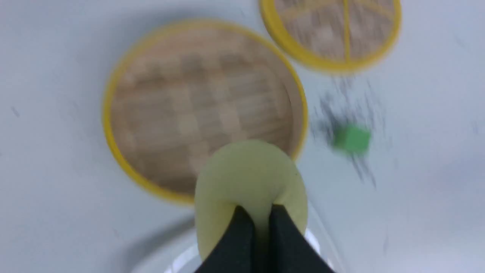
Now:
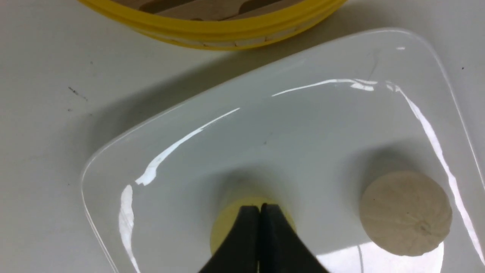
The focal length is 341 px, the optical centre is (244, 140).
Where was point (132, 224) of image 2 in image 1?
out of view
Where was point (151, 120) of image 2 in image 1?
[169, 255]
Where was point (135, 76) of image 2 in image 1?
[156, 229]
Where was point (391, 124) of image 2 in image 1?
hidden
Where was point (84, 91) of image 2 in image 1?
[124, 240]
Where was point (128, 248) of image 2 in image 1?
out of view
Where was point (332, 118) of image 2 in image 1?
hidden
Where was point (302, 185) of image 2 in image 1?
out of view
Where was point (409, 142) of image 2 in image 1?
hidden
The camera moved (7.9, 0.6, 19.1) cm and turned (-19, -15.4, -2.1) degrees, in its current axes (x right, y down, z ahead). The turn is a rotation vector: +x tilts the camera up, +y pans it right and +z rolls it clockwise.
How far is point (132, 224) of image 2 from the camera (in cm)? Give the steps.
In image 1: out of view, so can't triangulate
Depth by eye ≈ 23.3 cm
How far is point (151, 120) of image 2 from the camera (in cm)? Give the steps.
In image 1: (169, 255)
Lens distortion: small
Without the rotation = (169, 255) rotated by (19, 15.4, 2.1) degrees = (262, 135)
Shift in x = 262 − 151 = 111 px
Pixels from centre = 262 − 244 = 18 px
Depth = (focal length × move right − pixels from centre × move ahead) / shift = (341 × 7.9 − 18 × 19.1) / 111 = (2693.9 − 343.8) / 111 = 2350.1 / 111 = 21.2 cm
